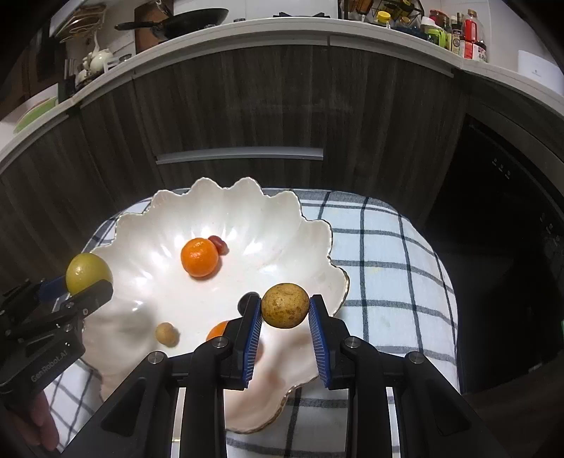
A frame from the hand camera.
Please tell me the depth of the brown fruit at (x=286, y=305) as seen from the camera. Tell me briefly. The brown fruit at (x=286, y=305) appears at a camera distance of 4.3 inches.
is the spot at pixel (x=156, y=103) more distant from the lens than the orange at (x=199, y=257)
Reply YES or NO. YES
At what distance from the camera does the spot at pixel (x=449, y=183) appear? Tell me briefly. From the viewpoint of this photo, the spot at pixel (x=449, y=183) is 19.8 inches away.
